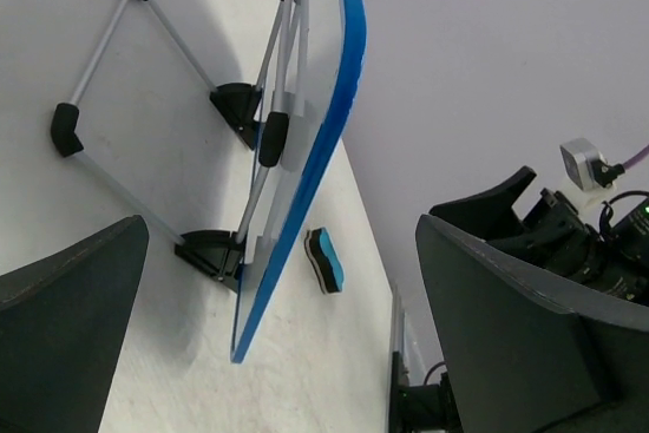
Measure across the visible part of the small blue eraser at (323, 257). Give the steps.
Real size: about 7.4 cm
Endpoints: (312, 230), (337, 291)
Size in pixels = sqrt((337 - 312)^2 + (291 - 230)^2) = 66 px
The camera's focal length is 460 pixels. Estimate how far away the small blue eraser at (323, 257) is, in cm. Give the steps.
Distance from the camera = focal length * real size / size in pixels = 460 * 7.4 / 66 = 51.6 cm
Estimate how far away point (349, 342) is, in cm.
56.2
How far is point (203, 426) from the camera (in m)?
0.262
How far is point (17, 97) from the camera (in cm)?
20.1
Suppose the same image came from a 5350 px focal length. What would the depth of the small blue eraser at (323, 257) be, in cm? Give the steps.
Distance from the camera = focal length * real size / size in pixels = 5350 * 7.4 / 66 = 599.8 cm
